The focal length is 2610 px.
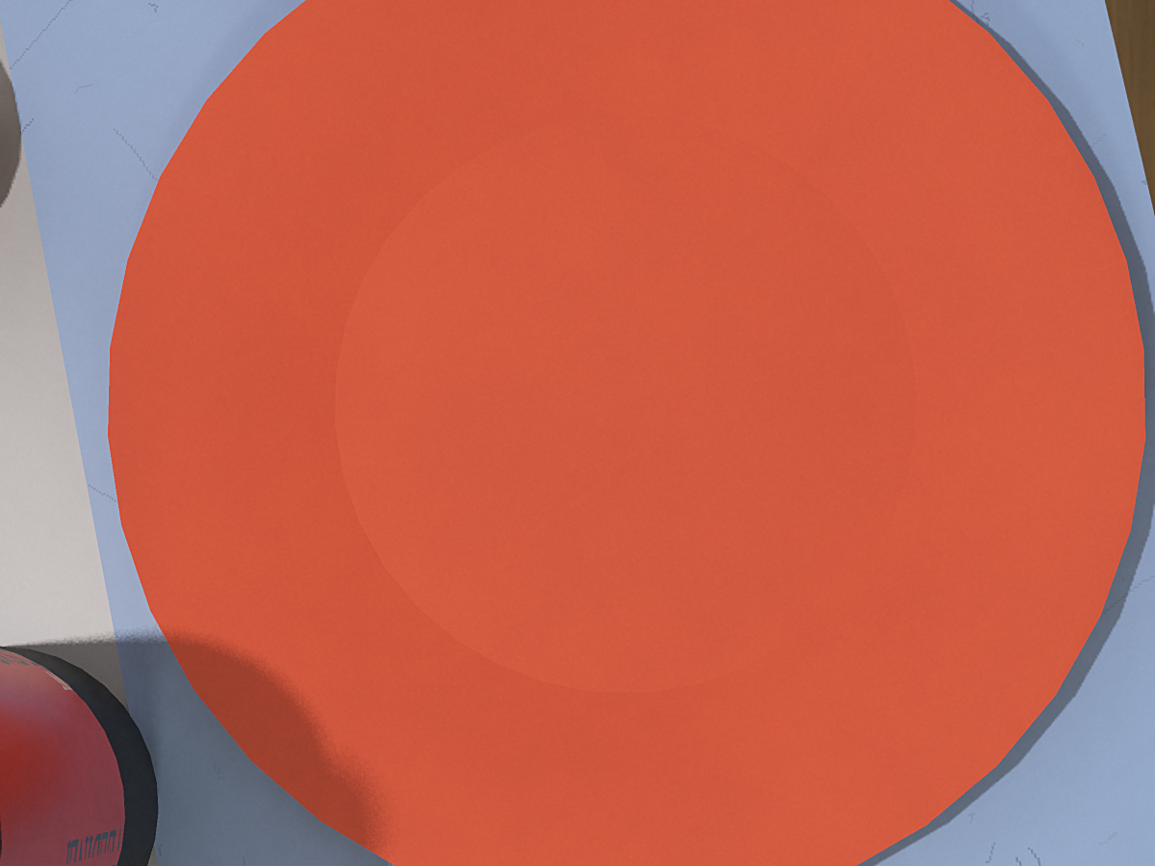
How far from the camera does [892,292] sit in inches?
24.23

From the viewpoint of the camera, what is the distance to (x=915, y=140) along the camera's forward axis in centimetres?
61.1

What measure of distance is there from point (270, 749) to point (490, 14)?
17.9 cm

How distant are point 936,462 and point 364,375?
5.35 inches

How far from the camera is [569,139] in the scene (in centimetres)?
62.1

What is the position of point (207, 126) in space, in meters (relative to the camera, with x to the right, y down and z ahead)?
(-0.086, -0.071, 0.608)

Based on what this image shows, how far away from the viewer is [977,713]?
0.592 m

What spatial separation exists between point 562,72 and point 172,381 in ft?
0.385

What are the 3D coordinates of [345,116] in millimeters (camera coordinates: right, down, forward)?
(-55, -74, 614)

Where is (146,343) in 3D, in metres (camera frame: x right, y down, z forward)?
(-0.100, -0.021, 0.604)

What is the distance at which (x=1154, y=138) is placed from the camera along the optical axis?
1.238 metres

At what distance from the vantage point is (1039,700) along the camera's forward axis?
0.589m

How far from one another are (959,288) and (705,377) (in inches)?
2.47

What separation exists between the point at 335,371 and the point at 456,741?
92 millimetres

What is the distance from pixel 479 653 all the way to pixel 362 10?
0.153m

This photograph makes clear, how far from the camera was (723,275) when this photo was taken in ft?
2.024

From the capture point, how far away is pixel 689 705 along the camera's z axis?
1.985 feet

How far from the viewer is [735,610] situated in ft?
1.997
